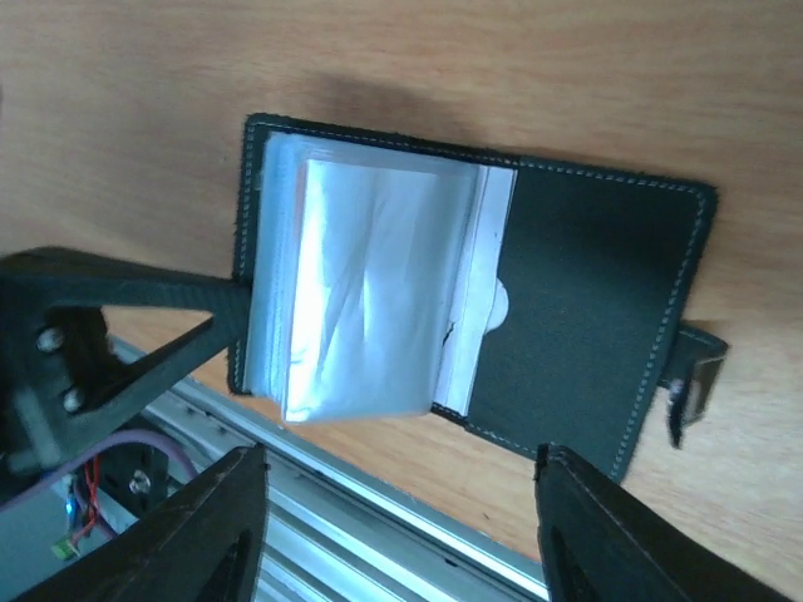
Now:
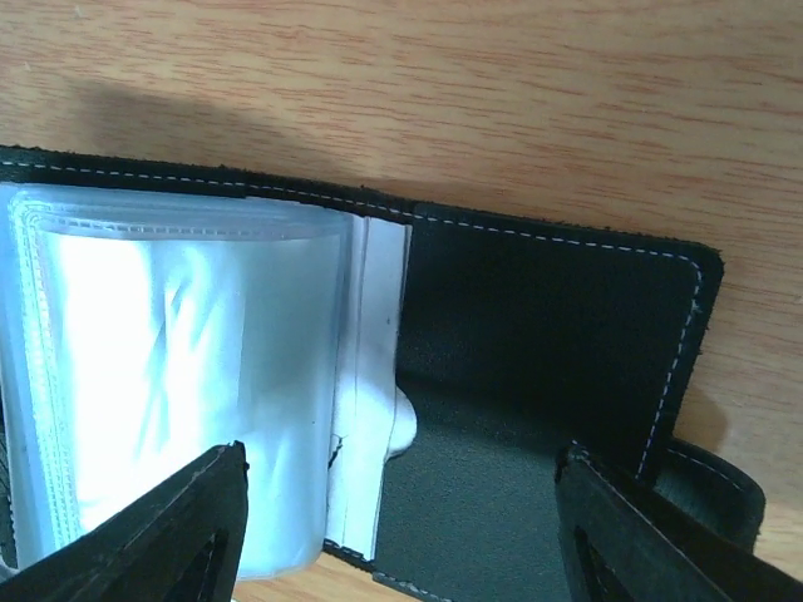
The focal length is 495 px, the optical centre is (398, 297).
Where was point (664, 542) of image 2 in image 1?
on the gripper
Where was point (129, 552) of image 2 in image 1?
on the gripper
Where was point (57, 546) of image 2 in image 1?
[272, 381]
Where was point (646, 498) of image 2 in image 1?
on the gripper
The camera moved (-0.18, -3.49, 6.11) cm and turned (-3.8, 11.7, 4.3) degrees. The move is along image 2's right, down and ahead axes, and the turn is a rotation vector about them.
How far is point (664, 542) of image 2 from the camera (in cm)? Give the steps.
Match in image 1: it moves with the camera, so can't triangulate
Estimated depth ≈ 6.1 cm
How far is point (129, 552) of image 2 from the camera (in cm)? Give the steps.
Match in image 1: it moves with the camera, so can't triangulate
Estimated depth ≈ 6.0 cm
